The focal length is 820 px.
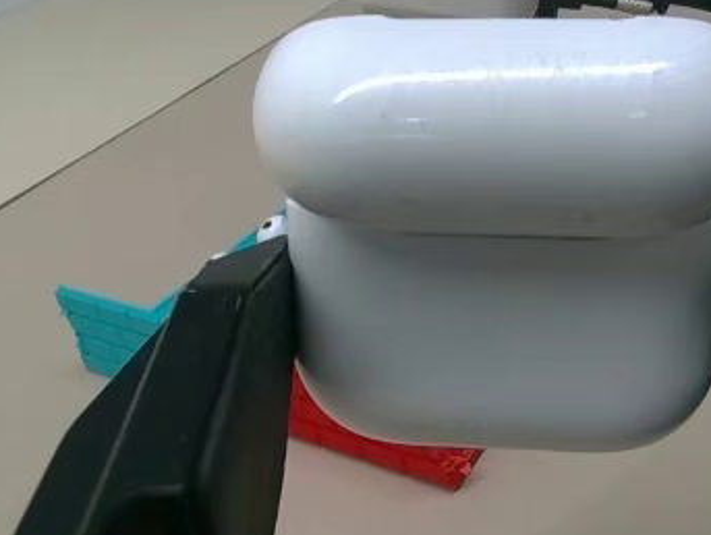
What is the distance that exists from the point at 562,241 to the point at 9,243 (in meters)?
0.342

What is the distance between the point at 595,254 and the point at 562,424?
2.0cm

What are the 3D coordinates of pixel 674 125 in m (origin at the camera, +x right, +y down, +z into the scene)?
(0.028, -0.013, 0.070)

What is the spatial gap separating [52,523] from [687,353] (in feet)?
0.209

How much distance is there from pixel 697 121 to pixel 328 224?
1.52 inches

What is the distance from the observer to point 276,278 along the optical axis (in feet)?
0.298

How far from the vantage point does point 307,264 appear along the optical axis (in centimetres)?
9.1

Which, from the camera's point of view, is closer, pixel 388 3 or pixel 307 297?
pixel 307 297

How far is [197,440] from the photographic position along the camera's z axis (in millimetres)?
66

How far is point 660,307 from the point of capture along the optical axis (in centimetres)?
8.5

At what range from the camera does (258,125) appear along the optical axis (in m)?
0.079

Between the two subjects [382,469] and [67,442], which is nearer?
[67,442]

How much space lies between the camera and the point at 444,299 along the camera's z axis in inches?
3.46

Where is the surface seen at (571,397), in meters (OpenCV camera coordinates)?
(0.024, 0.014, 0.090)

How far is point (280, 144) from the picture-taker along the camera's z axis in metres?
0.077

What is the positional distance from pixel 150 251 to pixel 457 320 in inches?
10.99

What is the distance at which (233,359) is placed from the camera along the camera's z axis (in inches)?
2.96

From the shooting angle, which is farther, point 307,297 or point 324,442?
point 324,442

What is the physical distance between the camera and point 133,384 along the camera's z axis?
0.238ft

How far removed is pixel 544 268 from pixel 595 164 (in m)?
0.017

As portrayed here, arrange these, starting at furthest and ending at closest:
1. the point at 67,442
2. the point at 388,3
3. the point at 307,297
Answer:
the point at 388,3
the point at 307,297
the point at 67,442

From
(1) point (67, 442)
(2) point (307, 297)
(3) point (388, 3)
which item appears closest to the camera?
(1) point (67, 442)

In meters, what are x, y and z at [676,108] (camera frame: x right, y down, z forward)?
(0.029, -0.014, 0.070)
